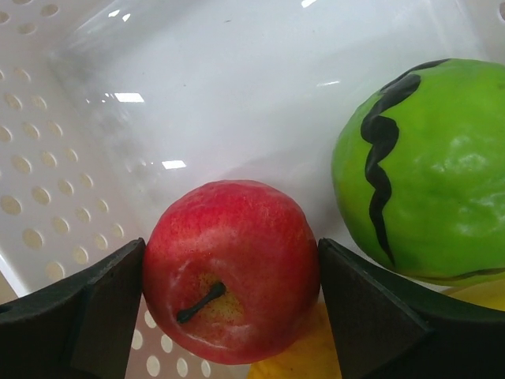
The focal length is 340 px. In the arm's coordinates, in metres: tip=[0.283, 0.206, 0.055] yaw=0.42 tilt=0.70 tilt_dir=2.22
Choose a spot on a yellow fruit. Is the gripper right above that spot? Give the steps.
Yellow fruit: at (308, 361)
Where the gripper would land: (232, 254)
Error right in the picture: about 0.033 m
Error up in the picture: about -0.041 m
Picture right, in the arm's axes = (cos(yaw), sin(yaw)) = (cos(0.42), sin(0.42)) = (0.913, 0.408)
Picture up, in the arm's axes = (-sin(yaw), cos(yaw)) = (-0.408, 0.913)
Move = error right * picture right + error up * picture up = 0.033 * (0.913, 0.408) + (-0.041) * (-0.408, 0.913) = (0.047, -0.024) m
Target = tip + move = (0.283, 0.206) + (0.047, -0.024) = (0.330, 0.182) m
Length of the move = sqrt(0.047^2 + (-0.024)^2) = 0.053 m
Lined up (within 0.02 m)? 0.053 >= 0.02, so no
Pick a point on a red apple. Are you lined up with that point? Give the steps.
Red apple: at (231, 264)
Where the gripper would land: (232, 254)
Error right in the picture: about 0.006 m
Error up in the picture: about 0.007 m (measured parallel to the ground, though from here the point appears below the landing spot)
Picture right, in the arm's axes = (cos(yaw), sin(yaw)) = (cos(0.42), sin(0.42)) = (0.913, 0.408)
Picture up, in the arm's axes = (-sin(yaw), cos(yaw)) = (-0.408, 0.913)
Move = error right * picture right + error up * picture up = 0.006 * (0.913, 0.408) + 0.007 * (-0.408, 0.913) = (0.003, 0.009) m
Target = tip + move = (0.283, 0.206) + (0.003, 0.009) = (0.286, 0.215) m
Length of the move = sqrt(0.003^2 + 0.009^2) = 0.009 m
Lined up (within 0.02 m)? 0.009 < 0.02, so yes
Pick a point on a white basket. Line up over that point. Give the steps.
White basket: at (252, 73)
Where the gripper would land: (232, 254)
Error right in the picture: about 0.003 m
Error up in the picture: about 0.082 m
Picture right, in the arm's axes = (cos(yaw), sin(yaw)) = (cos(0.42), sin(0.42)) = (0.913, 0.408)
Picture up, in the arm's axes = (-sin(yaw), cos(yaw)) = (-0.408, 0.913)
Move = error right * picture right + error up * picture up = 0.003 * (0.913, 0.408) + 0.082 * (-0.408, 0.913) = (-0.031, 0.076) m
Target = tip + move = (0.283, 0.206) + (-0.031, 0.076) = (0.252, 0.282) m
Length of the move = sqrt((-0.031)^2 + 0.076^2) = 0.082 m
Lined up to begin with (within 0.02 m)? 0.082 >= 0.02, so no
